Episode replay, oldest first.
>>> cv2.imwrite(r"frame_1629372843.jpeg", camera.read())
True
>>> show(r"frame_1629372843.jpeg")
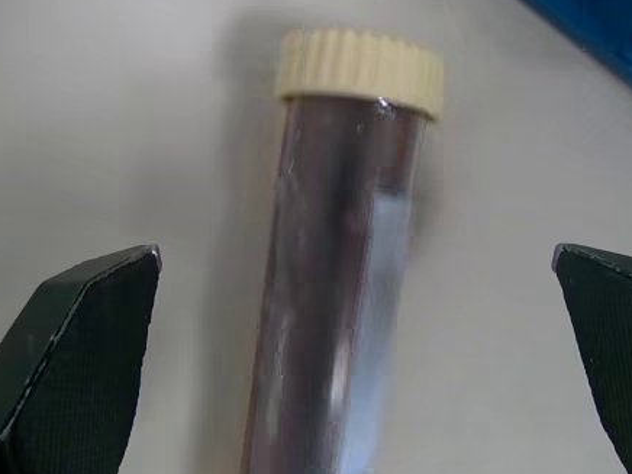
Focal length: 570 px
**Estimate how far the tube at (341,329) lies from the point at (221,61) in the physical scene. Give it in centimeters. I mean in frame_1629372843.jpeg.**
6.4 centimetres

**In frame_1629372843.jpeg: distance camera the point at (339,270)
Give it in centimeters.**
11.3 centimetres

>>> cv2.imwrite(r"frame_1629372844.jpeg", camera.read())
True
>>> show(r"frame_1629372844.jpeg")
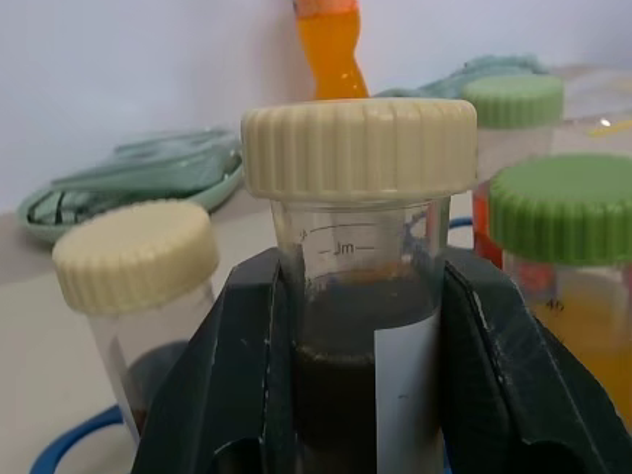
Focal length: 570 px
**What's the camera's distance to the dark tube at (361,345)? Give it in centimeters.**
7.7 centimetres

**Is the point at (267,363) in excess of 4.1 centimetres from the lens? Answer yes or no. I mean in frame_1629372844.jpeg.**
Yes

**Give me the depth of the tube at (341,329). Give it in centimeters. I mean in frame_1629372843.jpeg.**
11.4 centimetres

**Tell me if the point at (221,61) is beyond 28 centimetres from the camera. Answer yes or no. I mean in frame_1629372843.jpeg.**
No

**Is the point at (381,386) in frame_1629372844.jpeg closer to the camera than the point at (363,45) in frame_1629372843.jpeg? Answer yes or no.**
Yes

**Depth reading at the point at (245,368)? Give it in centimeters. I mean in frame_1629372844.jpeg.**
6.4 centimetres

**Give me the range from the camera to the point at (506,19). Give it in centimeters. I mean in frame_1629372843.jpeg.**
13.3 centimetres

